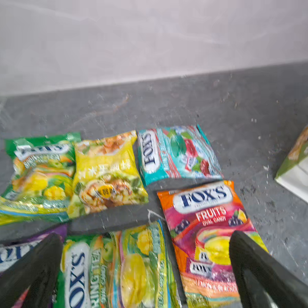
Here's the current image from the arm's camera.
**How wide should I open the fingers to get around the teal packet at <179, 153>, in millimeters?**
145 millimeters

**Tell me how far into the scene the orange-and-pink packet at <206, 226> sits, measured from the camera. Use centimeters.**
24.4 centimeters

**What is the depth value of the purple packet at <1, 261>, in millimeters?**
228 millimeters

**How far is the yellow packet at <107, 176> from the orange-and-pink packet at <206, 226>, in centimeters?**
16.3 centimeters

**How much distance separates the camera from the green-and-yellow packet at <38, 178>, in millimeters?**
284 millimeters

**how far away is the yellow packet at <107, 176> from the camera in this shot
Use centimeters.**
27.7 centimeters

